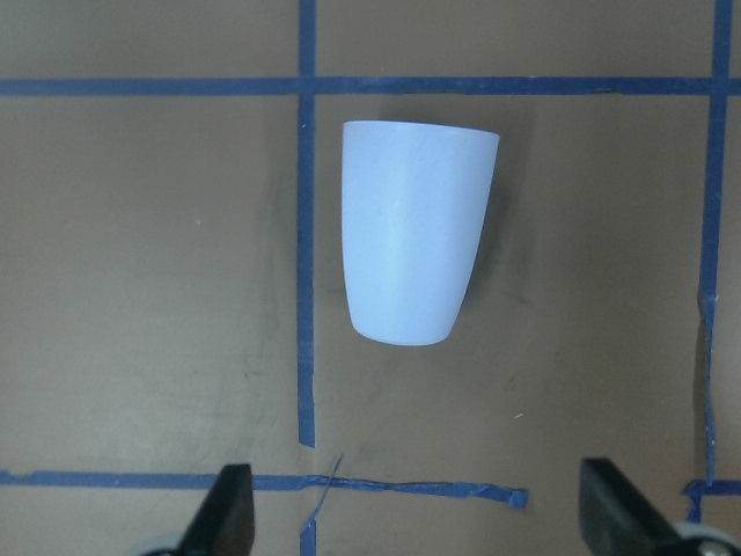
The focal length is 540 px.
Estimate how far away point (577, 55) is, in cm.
30.6
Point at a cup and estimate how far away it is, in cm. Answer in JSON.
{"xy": [415, 178], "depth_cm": 24.6}
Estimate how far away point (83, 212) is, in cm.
32.2
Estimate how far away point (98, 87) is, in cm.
31.5
